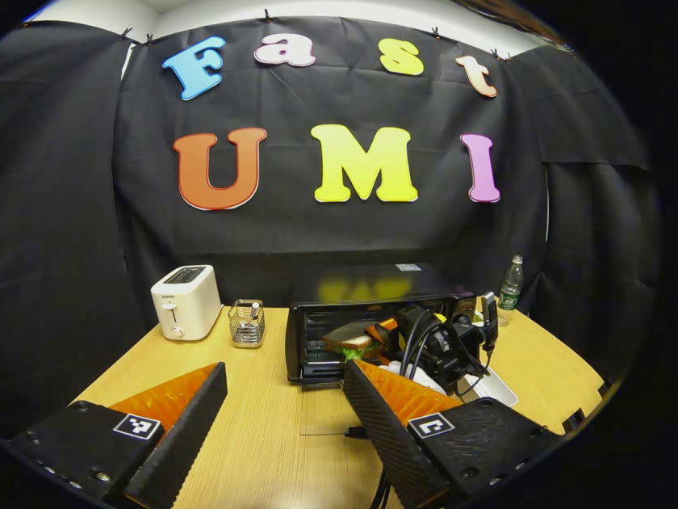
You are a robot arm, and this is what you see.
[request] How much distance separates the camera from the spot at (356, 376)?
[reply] 12.9 cm
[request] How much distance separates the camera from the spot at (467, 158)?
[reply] 80.4 cm
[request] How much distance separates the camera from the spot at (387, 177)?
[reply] 80.4 cm
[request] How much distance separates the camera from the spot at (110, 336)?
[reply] 59.2 cm
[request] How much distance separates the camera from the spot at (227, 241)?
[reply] 74.5 cm
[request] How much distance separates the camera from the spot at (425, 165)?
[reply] 81.4 cm
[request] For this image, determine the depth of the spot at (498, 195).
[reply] 83.5 cm
